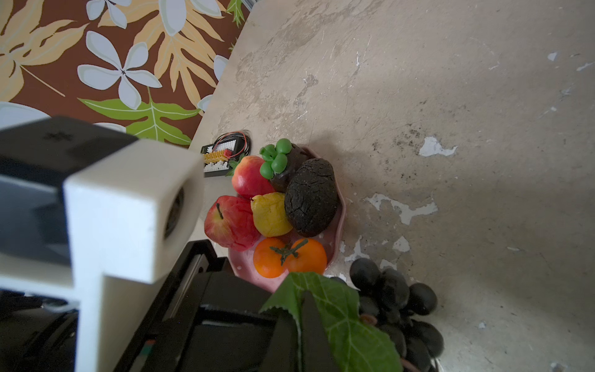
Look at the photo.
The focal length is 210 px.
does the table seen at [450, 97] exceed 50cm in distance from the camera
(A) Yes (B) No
B
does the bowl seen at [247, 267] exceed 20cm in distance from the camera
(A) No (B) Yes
B
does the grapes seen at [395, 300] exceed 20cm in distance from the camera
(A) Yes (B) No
B
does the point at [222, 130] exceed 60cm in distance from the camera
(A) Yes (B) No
B
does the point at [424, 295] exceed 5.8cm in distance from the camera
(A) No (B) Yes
B
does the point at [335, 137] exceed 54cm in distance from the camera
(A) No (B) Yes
A
